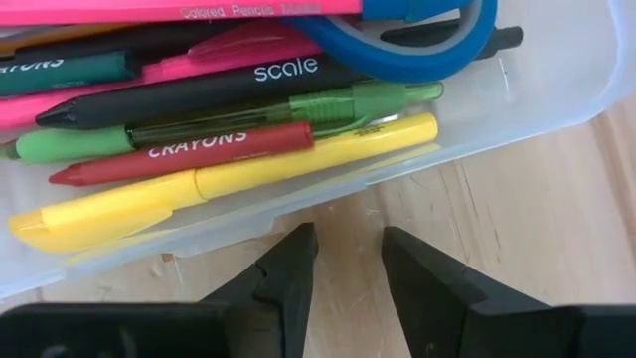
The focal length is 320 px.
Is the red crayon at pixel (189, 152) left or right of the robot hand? Left
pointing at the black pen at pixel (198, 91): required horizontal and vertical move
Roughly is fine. Left: 2 inches / up: 2 inches
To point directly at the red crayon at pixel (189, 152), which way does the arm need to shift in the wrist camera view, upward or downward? Up
